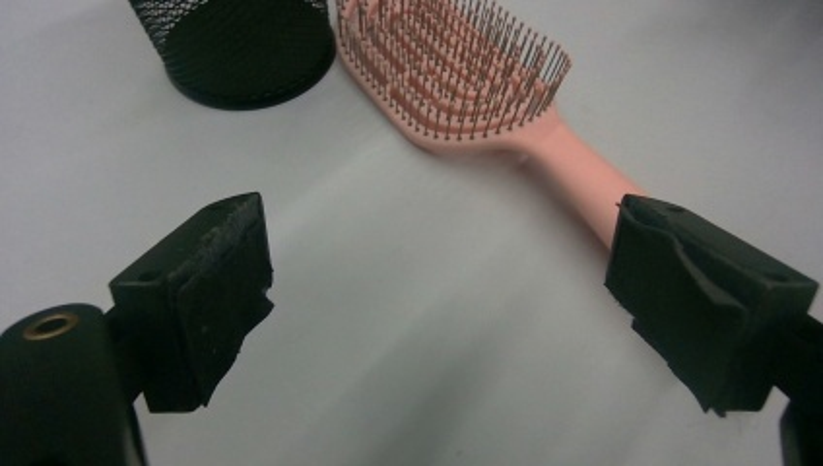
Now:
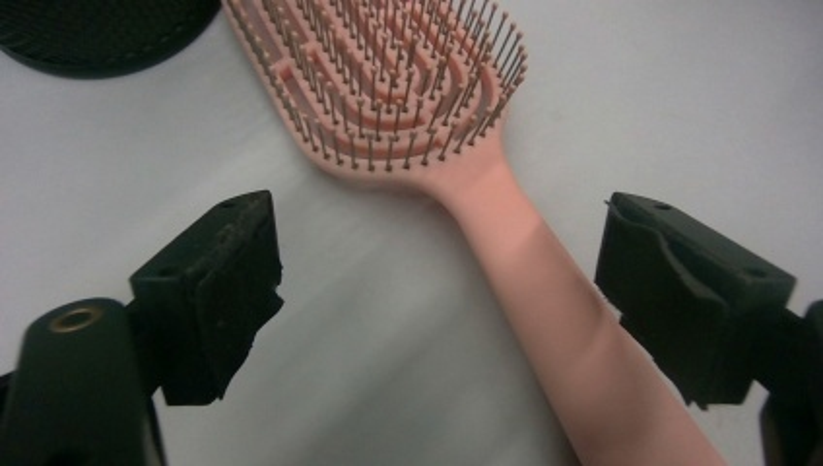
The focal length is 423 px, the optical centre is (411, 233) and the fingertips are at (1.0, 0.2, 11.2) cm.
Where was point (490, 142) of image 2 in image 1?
[551, 114]
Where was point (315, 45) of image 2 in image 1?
[410, 73]
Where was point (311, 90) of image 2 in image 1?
[413, 99]
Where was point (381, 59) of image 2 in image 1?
[460, 76]
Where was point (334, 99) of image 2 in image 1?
[431, 104]
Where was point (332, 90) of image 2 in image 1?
[427, 96]
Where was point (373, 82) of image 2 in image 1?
[457, 90]
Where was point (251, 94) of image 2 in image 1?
[366, 110]
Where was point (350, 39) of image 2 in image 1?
[435, 66]
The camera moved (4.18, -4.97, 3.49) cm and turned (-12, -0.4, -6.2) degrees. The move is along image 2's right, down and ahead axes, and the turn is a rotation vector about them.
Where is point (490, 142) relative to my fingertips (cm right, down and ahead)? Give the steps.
In image 1: (551, 114)
Lens distortion: small
Corrected for the turn = (551, 114) rotated by (12, 0.4, 6.2) degrees = (584, 29)
Parallax in y = 29 − 142 = -113 px
Pixels from centre = 29 − 233 = -204 px
Depth = (focal length × move down − pixels from centre × move ahead) ÷ parallax = (423 × (-4.97) − (-204) × 3.49) ÷ (-113) = (-2102.31 − (-711.96)) ÷ (-113) = -1390.35 ÷ (-113) = 12.3 cm
Right of the camera = (x − centre x) × depth ÷ focal length = (490 − 411) × 12.3 ÷ 423 = 2.3 cm
Down from the camera = (y − centre y) × depth ÷ focal length = (142 − 233) × 12.3 ÷ 423 = -2.6 cm
From the fingertips = (right, down, depth) − fingertips = (2.3, -2.6, 12.3) − (1.0, 0.2, 11.2) = (1.3, -2.8, 1.1) cm
If I closed now, would that point be between the fingertips? no
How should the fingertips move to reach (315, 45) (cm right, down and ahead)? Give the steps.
In image 1: (410, 73)
Lens distortion: small
Corrected for the turn = (410, 73) rotated by (12, 0.4, 6.2) degrees = (437, -37)
Parallax in x = 437 − 315 = 122 px
Pixels from centre = 437 − 411 = 26 px
Depth = (focal length × move right − pixels from centre × move ahead) ÷ parallax = (423 × 4.18 − 26 × 3.49) ÷ 122 = (1768.14 − 90.74) ÷ 122 = 1677.4 ÷ 122 = 13.7 cm
Right of the camera = (x − centre x) × depth ÷ focal length = (315 − 411) × 13.7 ÷ 423 = -3.1 cm
Down from the camera = (y − centre y) × depth ÷ focal length = (45 − 233) × 13.7 ÷ 423 = -6.1 cm
From the fingertips = (right, down, depth) − fingertips = (-3.1, -6.1, 13.7) − (1.0, 0.2, 11.2) = (-4.1, -6.3, 2.5) cm
If I closed now, would that point be between the fingertips? no
